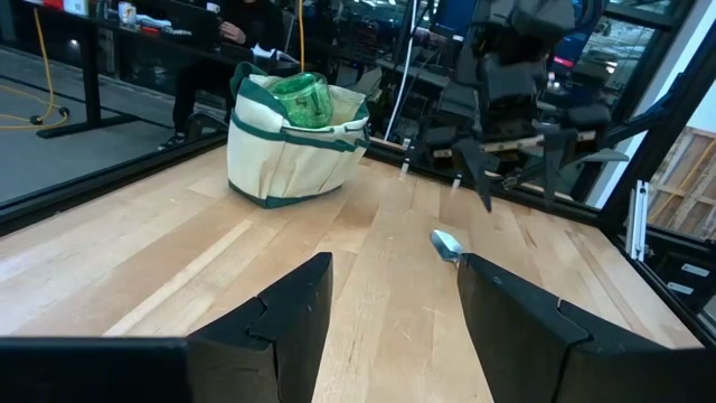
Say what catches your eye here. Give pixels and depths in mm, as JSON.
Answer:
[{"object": "green spray bottle", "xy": [302, 100], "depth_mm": 460}]

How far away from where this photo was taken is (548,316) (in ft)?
0.22

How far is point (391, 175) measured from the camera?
0.70 meters

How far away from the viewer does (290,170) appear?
1.488ft

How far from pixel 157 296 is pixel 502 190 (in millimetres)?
654

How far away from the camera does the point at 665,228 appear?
74.5 centimetres

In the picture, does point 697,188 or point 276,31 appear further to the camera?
point 697,188

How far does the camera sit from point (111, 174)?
420 mm

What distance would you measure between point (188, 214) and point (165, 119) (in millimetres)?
2994

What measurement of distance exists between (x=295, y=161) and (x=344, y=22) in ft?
8.98

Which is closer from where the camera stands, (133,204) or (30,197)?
(30,197)

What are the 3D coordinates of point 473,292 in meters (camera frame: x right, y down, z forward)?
(0.029, 0.023, 0.094)

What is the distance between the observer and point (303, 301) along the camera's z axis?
0.07 m

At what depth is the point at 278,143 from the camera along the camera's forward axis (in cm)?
42.3

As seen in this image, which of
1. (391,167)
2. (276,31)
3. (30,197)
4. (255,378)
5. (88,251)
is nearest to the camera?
(255,378)

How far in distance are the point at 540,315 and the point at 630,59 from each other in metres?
4.17

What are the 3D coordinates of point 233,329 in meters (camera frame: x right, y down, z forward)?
(-0.022, 0.021, 0.061)

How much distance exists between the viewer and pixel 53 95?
8.998ft
